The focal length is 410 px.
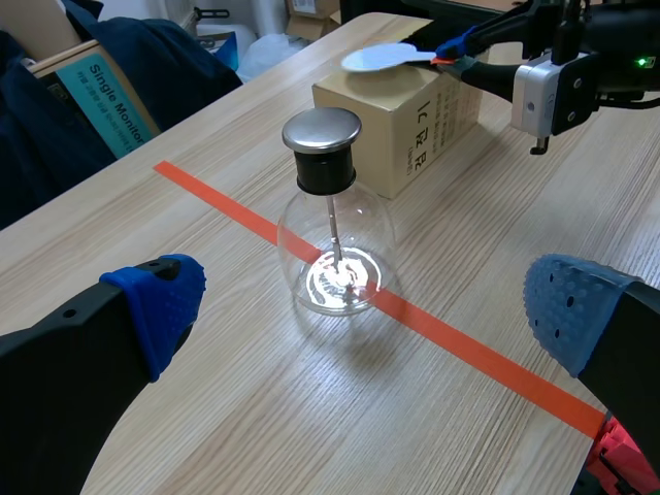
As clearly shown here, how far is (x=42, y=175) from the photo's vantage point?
1.723 feet

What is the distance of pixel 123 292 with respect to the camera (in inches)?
3.23

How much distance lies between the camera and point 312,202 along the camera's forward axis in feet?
0.913

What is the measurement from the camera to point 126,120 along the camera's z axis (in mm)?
587

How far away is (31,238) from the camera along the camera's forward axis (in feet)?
1.504

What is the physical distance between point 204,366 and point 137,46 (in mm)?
474

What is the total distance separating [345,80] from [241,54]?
2148mm

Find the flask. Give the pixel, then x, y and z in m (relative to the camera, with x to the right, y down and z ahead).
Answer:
(336,241), at (0.002, -0.010, 0.290)

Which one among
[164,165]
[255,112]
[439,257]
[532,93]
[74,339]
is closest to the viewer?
[74,339]

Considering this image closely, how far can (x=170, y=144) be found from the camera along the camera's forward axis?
548mm

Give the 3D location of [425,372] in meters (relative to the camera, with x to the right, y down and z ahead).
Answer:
(0.068, 0.086, 0.299)

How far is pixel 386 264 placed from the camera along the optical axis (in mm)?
320

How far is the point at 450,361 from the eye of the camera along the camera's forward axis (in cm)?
30.2

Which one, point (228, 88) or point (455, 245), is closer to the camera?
point (455, 245)

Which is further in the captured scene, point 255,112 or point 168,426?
point 255,112

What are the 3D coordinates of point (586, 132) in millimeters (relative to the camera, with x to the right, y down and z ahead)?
(285, -140, 452)

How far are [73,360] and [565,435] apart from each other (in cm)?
28.9

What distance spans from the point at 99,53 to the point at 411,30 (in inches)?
18.94
